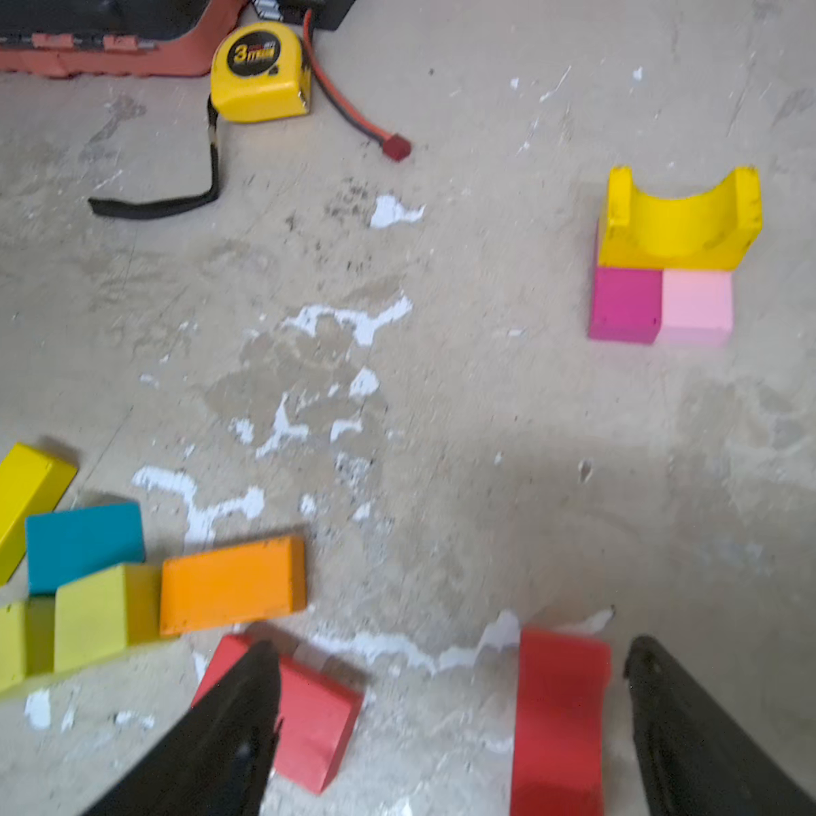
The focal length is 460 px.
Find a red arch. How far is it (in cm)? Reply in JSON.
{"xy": [558, 706], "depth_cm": 15.8}
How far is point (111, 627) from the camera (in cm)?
17.4
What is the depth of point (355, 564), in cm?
19.9
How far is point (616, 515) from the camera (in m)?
0.191
